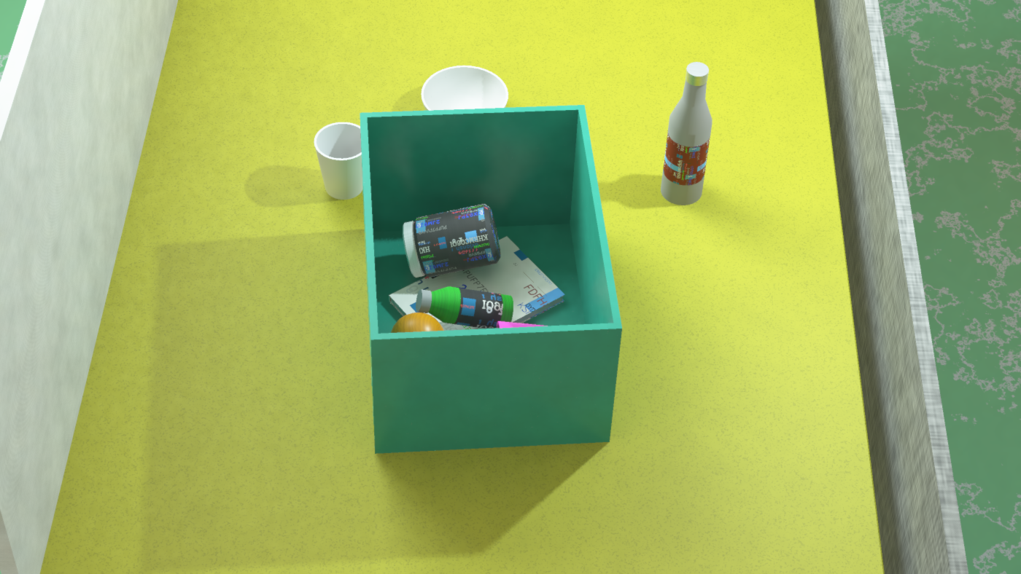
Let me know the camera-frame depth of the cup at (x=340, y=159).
approx. 2.63 m
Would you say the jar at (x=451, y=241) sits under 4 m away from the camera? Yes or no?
yes
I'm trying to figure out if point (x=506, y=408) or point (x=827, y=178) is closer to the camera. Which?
point (x=506, y=408)
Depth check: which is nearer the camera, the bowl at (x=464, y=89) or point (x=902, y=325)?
point (x=902, y=325)
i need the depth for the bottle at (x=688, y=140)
approx. 2.62 m
